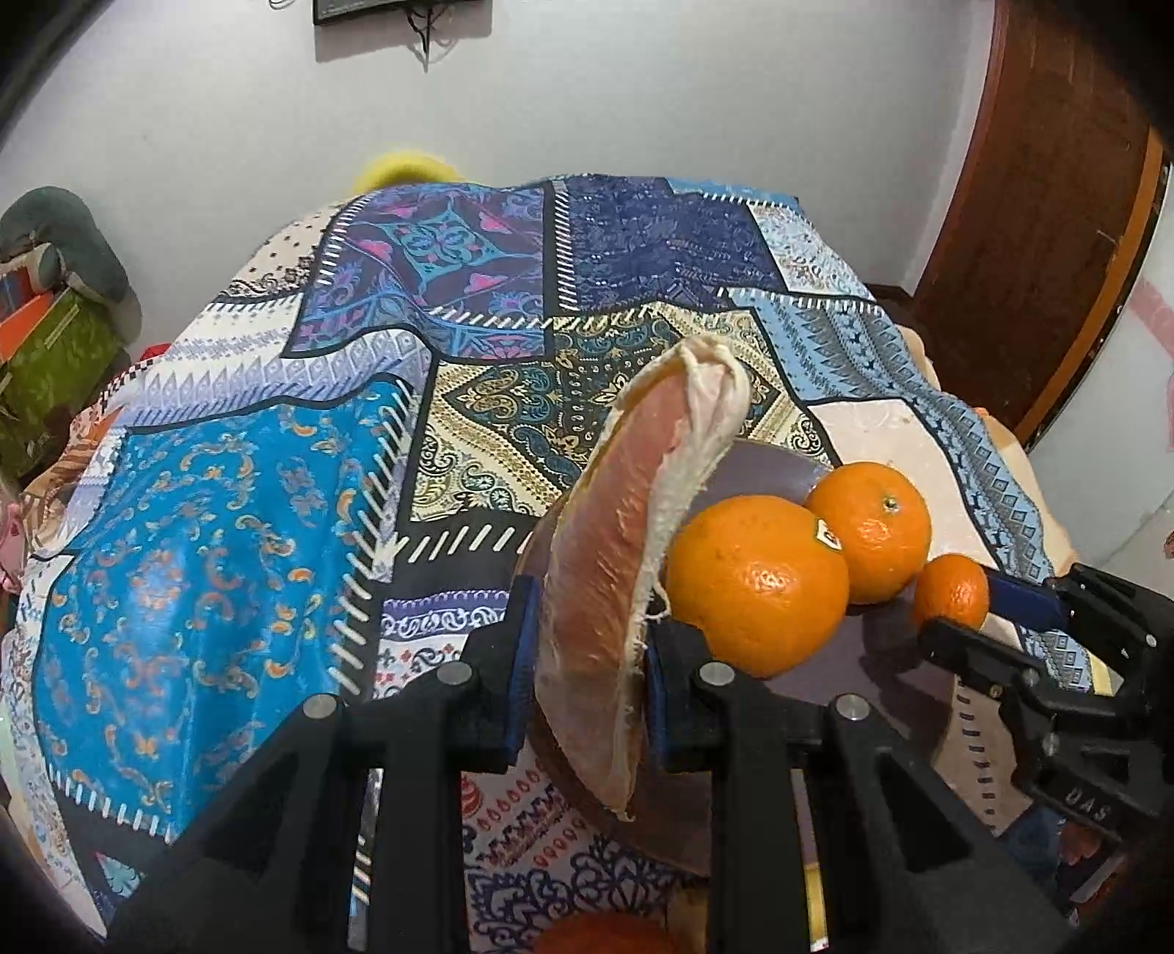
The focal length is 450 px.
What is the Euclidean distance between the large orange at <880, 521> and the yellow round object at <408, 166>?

117.1 centimetres

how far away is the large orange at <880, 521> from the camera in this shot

15.2 centimetres

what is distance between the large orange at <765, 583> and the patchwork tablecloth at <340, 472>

18.9 centimetres

